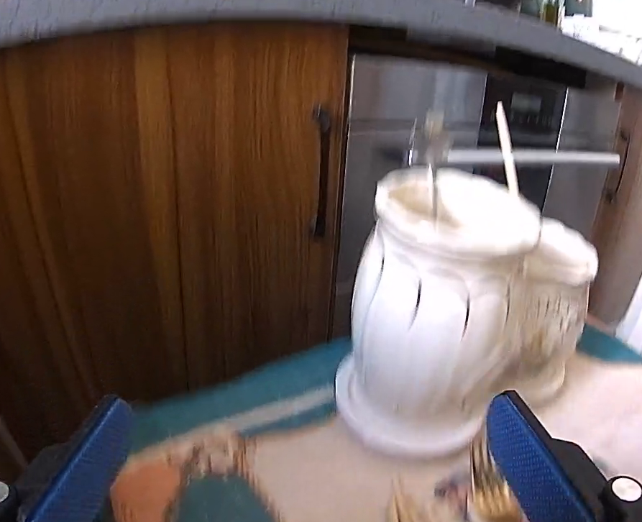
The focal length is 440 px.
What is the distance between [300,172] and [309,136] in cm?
4.0

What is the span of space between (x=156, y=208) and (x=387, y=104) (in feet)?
0.900

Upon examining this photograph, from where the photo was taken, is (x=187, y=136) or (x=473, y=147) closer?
(x=187, y=136)

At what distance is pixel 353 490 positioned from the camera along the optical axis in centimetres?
23.1

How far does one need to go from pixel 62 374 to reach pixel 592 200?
0.924 metres

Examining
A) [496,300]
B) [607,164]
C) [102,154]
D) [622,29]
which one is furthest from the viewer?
[622,29]

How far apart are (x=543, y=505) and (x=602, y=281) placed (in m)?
1.080

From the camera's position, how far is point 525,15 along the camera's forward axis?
0.978m

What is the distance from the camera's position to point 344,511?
0.218m

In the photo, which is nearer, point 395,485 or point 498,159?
point 395,485

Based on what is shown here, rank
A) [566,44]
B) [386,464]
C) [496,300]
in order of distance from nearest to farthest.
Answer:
[496,300], [386,464], [566,44]

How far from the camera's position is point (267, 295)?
526 mm

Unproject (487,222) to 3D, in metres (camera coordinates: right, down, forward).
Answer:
(0.087, -0.020, 0.219)

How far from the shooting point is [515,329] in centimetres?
21.0

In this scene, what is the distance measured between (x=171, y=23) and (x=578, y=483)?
0.418m

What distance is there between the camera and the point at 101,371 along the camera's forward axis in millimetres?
473

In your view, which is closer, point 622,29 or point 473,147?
point 473,147

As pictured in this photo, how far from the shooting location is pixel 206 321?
50.6 cm

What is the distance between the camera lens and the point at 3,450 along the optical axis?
42.7cm

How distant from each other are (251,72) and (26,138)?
0.222 metres

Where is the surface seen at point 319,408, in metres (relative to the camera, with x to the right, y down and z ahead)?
(-0.001, 0.098, 0.285)

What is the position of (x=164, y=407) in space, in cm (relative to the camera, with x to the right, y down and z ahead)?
(-10.5, 9.8, 27.3)

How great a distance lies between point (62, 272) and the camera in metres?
0.401
